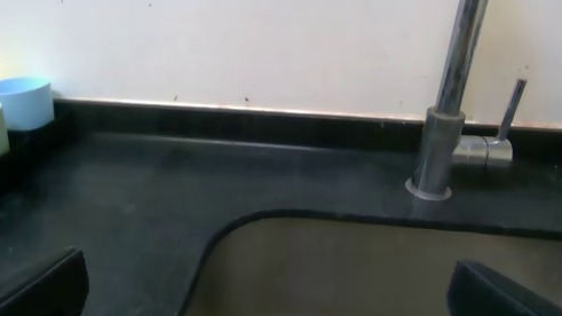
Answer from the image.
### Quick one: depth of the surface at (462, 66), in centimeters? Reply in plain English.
Looking through the camera, the surface at (462, 66) is about 35.9 centimeters away.

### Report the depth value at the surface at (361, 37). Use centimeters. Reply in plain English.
The range from the camera to the surface at (361, 37) is 46.6 centimeters.

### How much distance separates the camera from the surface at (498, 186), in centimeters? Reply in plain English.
The camera sees the surface at (498, 186) at a depth of 43.5 centimeters.

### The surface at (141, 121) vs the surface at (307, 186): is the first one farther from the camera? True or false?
true

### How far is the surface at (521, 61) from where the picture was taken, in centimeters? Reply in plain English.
Relative to the camera, the surface at (521, 61) sits at a depth of 46.4 centimeters.

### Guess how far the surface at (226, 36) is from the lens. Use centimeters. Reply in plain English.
Measured from the camera, the surface at (226, 36) is 48.2 centimeters away.

